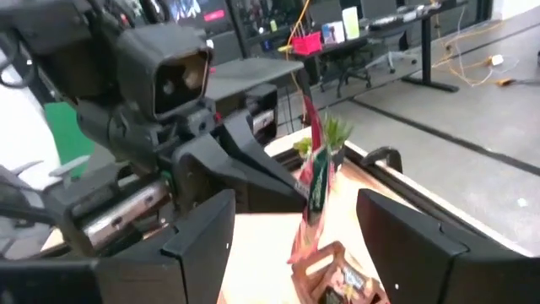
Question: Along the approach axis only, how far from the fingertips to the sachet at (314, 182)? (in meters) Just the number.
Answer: 0.005

